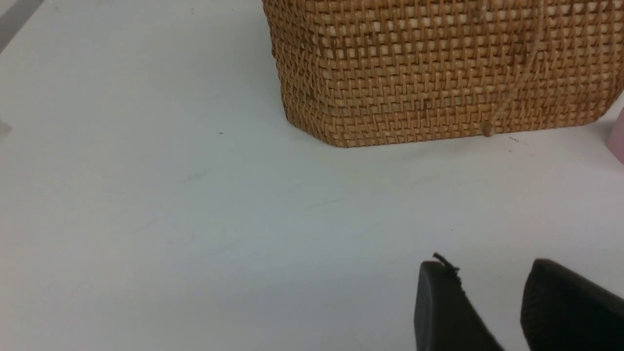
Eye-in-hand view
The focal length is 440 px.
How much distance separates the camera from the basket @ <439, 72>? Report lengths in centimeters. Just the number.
28.9
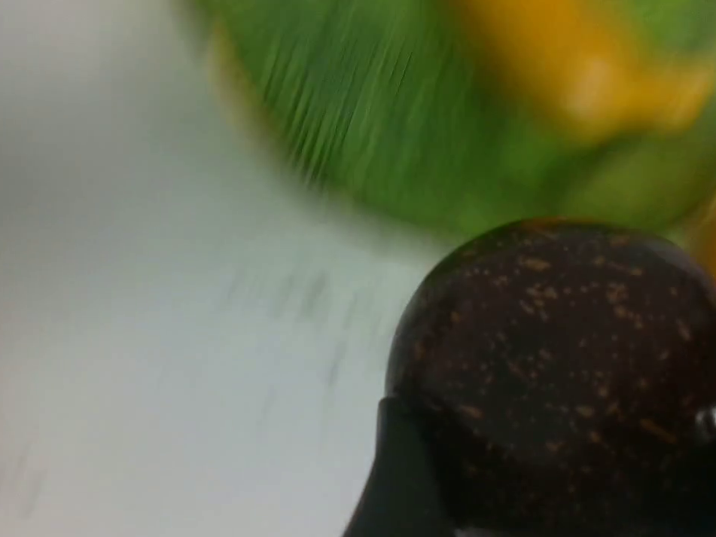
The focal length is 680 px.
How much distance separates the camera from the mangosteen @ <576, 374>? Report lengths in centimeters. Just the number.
9.7
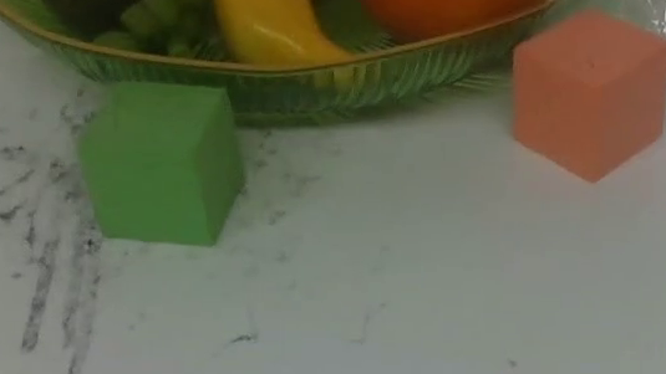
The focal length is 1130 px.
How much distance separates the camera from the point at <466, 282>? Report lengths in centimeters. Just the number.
32.7
